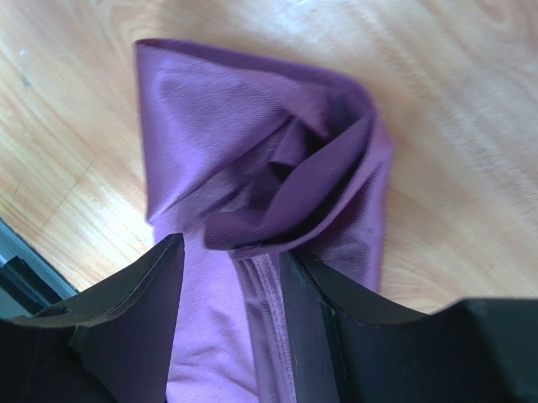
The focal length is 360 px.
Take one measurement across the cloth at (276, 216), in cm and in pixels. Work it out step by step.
Physical span ≈ 10.3 cm
Opposite edges: (152, 225), (383, 209)
Span in pixels = √((383 - 152)² + (225 - 209)²) = 232 px
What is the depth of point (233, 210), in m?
0.15
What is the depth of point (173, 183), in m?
0.15
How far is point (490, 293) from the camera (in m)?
0.14
